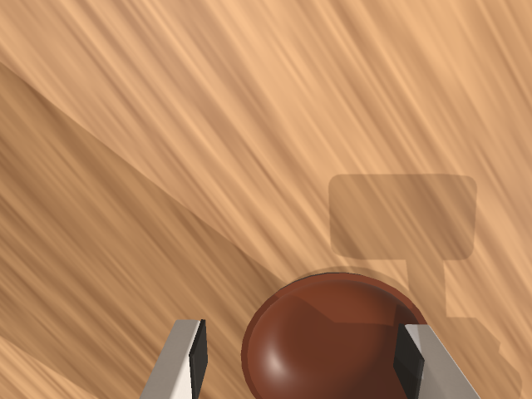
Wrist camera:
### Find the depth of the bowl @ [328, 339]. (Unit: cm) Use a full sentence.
The bowl @ [328, 339] sits 16.4 centimetres from the camera.

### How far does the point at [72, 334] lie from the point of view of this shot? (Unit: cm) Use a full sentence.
The point at [72, 334] is at a depth of 17.3 centimetres.

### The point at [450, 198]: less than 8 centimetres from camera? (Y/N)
N

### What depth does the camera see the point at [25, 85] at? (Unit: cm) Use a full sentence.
The distance from the camera to the point at [25, 85] comes out to 14.2 centimetres.

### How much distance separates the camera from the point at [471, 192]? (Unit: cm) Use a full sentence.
Seen from the camera, the point at [471, 192] lies at a depth of 14.6 centimetres.

